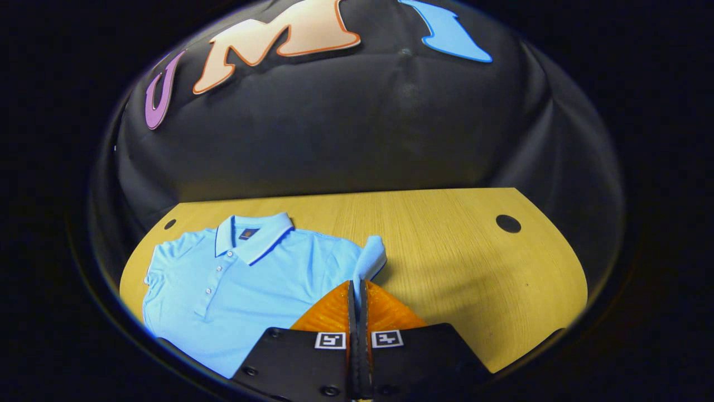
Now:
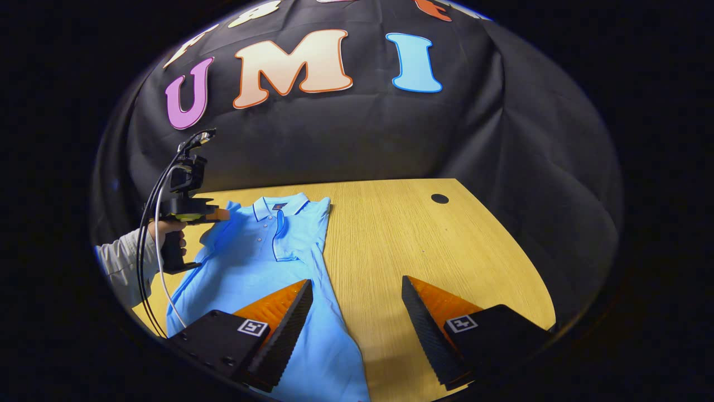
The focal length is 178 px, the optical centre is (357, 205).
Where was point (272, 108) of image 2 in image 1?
[240, 85]
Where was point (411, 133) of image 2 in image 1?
[461, 114]
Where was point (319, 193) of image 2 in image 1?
[314, 212]
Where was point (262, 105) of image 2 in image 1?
[227, 84]
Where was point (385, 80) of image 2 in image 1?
[412, 38]
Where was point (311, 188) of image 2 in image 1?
[303, 203]
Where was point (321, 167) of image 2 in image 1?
[317, 169]
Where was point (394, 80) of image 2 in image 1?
[424, 40]
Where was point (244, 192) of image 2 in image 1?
[219, 206]
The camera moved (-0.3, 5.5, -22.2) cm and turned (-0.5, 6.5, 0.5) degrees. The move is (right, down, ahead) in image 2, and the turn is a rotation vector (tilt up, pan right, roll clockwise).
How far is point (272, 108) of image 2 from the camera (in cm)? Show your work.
Same point in image 1: (240, 85)
Lens distortion: too large to triangulate
Estimated depth ≈ 39.9 cm
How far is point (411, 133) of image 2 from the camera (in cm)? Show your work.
Same point in image 1: (461, 114)
Lens distortion: too large to triangulate
Estimated depth ≈ 49.7 cm
